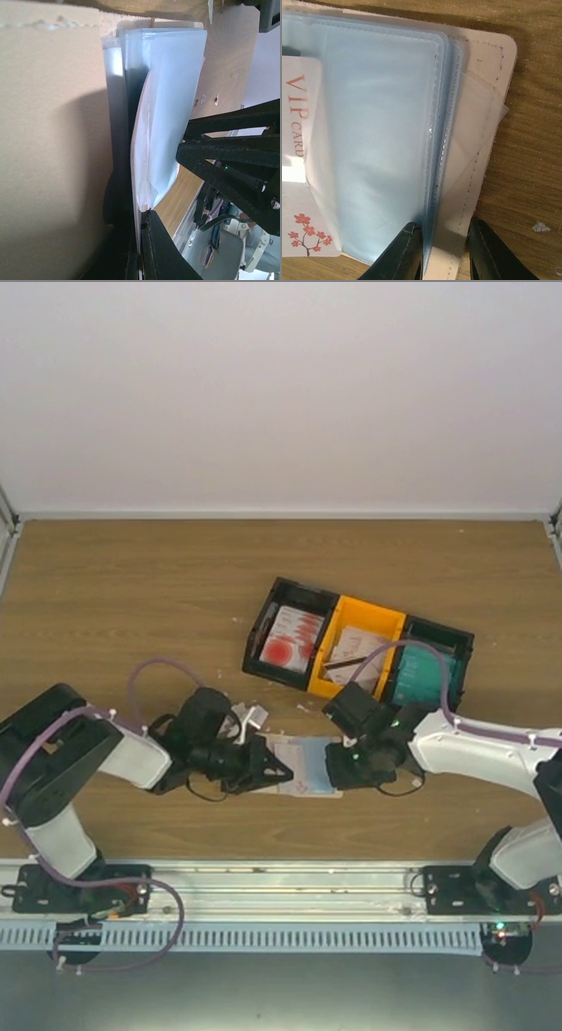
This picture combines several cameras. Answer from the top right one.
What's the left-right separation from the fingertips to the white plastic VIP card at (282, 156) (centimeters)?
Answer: left by 6.6 centimeters
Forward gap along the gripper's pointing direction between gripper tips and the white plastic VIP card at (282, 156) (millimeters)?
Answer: 15 millimeters
